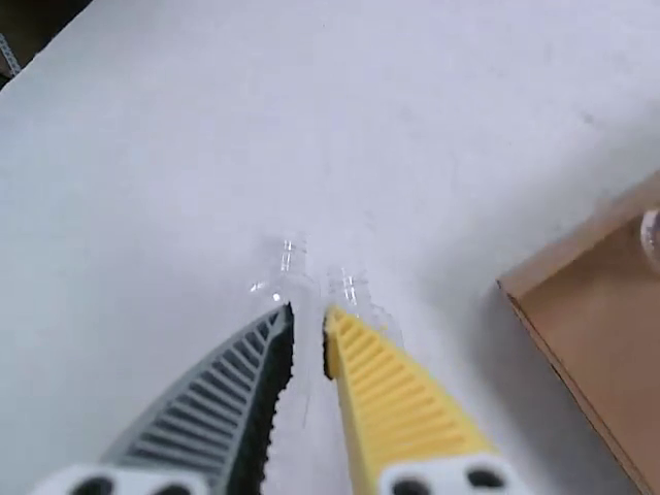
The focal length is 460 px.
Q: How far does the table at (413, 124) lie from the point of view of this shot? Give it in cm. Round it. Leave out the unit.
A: 24
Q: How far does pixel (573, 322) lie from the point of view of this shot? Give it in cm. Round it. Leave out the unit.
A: 21
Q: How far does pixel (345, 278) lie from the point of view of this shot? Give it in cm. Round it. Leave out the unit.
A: 25
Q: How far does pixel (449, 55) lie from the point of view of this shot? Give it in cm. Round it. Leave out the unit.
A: 23
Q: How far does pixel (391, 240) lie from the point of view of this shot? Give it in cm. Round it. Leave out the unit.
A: 24
